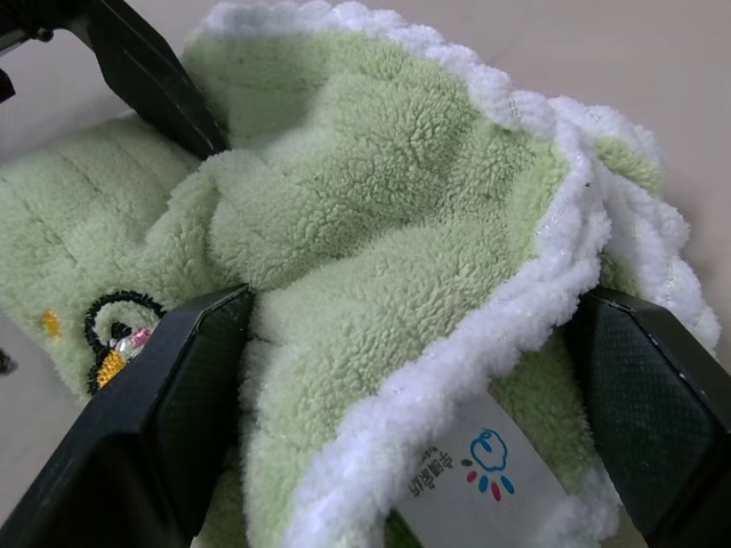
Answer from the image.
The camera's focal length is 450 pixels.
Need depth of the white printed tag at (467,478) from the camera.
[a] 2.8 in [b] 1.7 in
a

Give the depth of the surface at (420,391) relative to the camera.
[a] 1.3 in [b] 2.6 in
b

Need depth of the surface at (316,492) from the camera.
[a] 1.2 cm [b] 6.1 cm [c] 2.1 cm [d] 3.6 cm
b

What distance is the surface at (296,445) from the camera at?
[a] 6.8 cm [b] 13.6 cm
a

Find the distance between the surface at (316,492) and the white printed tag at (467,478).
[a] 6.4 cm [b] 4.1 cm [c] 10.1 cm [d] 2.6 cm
d

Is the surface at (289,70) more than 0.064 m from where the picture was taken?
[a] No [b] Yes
b

